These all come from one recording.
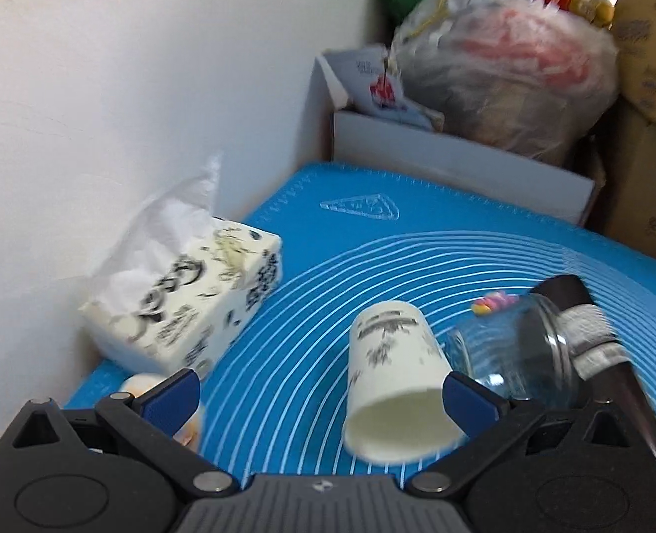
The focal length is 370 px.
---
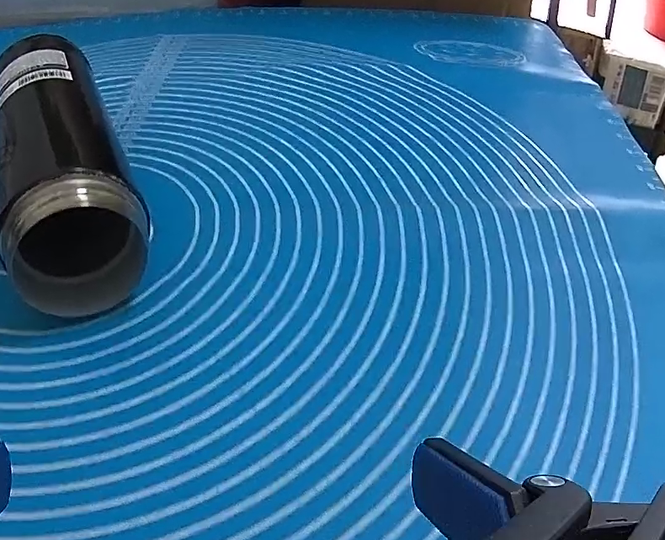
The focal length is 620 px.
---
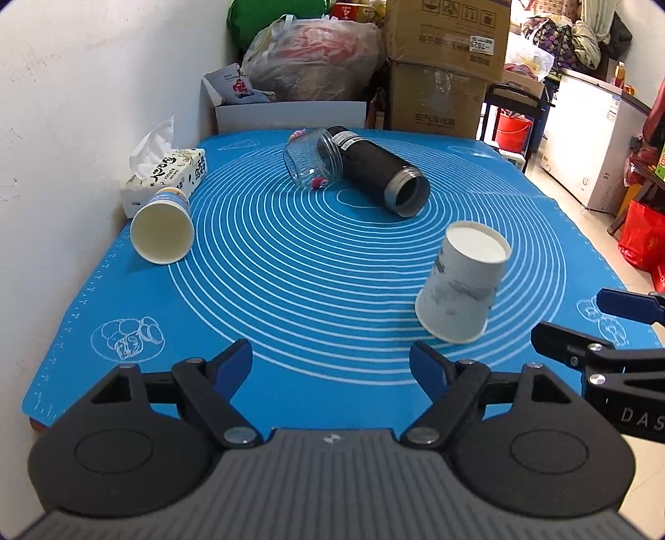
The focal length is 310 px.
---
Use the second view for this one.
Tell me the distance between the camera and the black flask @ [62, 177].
0.220 m.

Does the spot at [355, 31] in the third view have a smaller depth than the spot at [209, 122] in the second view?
No.

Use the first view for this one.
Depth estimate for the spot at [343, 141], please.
0.511 m.

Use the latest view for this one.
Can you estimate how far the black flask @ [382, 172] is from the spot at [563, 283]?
0.251 m.

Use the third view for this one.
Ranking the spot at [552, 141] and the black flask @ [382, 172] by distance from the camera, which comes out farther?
The spot at [552, 141].

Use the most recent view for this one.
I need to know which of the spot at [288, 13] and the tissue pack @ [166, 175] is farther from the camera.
The spot at [288, 13].

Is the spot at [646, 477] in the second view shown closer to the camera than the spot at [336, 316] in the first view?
Yes.

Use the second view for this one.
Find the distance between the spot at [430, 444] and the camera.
0.135 m.

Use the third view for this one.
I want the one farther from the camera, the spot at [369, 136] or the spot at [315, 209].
The spot at [369, 136].

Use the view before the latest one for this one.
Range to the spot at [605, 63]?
0.643 m.

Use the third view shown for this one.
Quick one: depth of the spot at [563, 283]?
0.283 m.

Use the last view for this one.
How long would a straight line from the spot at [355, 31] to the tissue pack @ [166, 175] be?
0.615 m.

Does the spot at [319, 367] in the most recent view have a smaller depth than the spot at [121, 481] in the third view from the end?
No.

